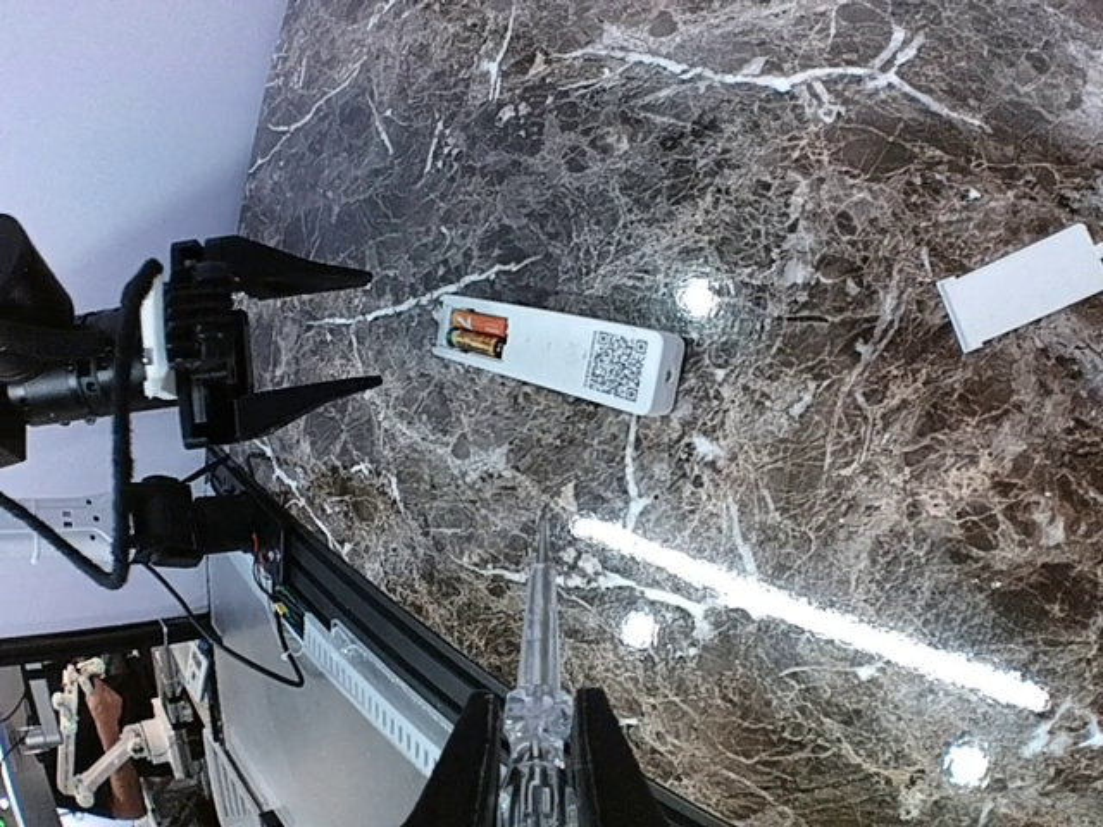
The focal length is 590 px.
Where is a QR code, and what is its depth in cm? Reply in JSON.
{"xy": [614, 371], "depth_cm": 24.5}
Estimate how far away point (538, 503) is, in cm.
30.4
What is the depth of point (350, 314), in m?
0.438
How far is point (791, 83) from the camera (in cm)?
20.3
